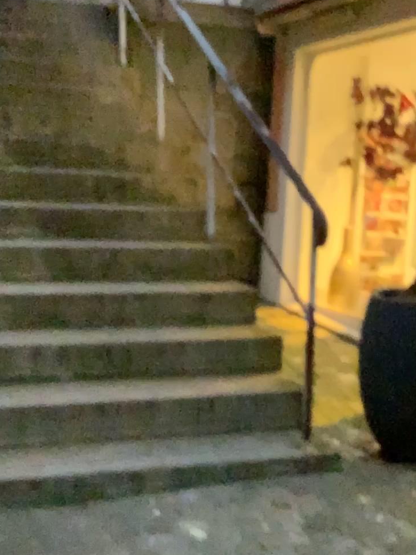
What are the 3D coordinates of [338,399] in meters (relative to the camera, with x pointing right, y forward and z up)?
(0.63, 4.42, -0.59)

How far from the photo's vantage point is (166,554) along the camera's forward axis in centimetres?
290

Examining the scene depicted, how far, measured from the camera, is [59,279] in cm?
424

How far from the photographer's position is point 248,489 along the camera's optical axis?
11.2 feet

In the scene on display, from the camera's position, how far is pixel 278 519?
3170 millimetres

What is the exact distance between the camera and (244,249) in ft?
15.2

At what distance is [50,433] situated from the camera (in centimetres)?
353

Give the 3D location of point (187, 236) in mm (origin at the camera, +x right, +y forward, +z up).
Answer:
(-101, 4748, 209)

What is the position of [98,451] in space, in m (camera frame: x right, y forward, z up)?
(-0.41, 3.43, -0.65)

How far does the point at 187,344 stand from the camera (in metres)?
4.13

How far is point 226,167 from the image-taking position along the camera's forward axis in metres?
4.69

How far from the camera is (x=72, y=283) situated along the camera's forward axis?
423 cm
